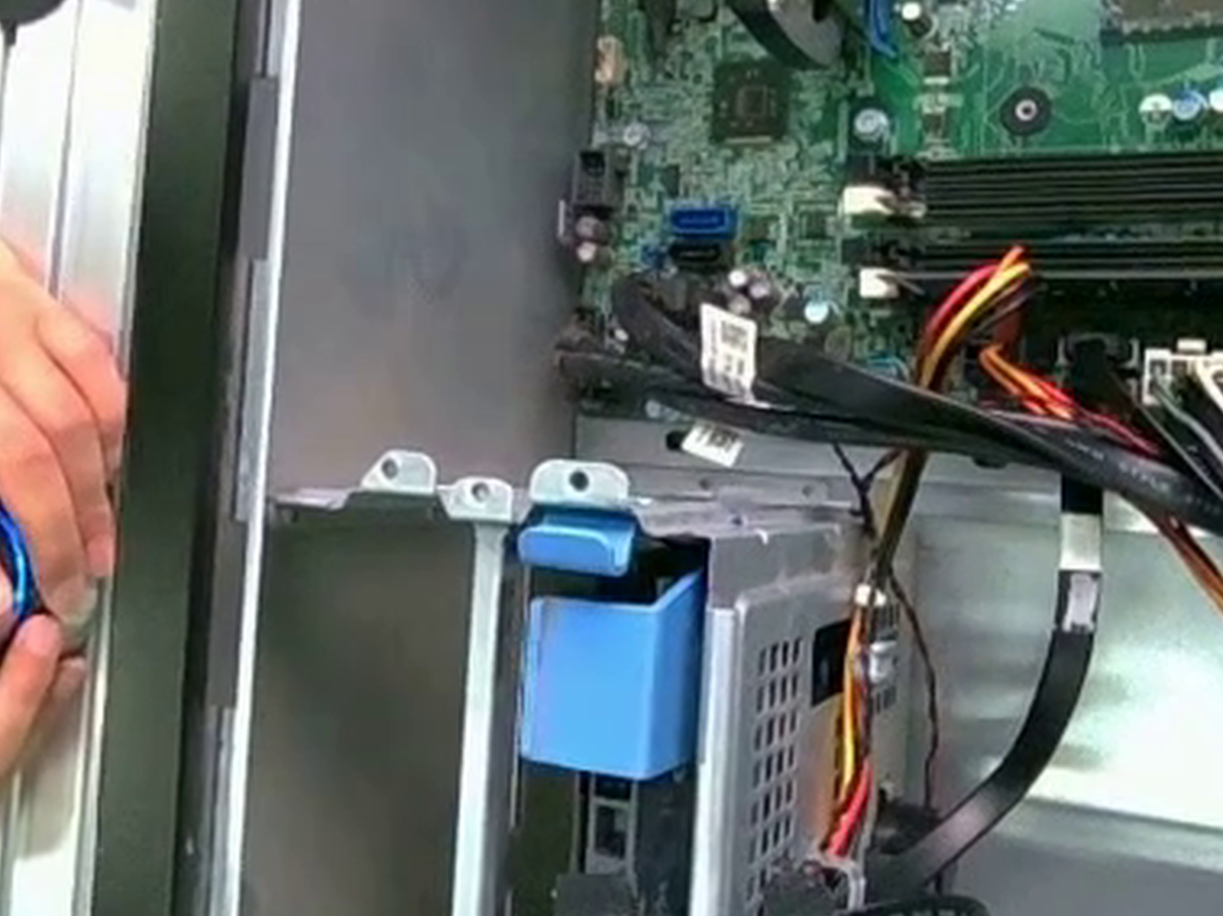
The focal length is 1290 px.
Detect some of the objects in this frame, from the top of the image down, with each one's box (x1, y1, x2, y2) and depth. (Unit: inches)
blue plastic latch: [518, 511, 637, 576]; 7.9 in
blue plastic latch: [521, 573, 702, 780]; 7.9 in

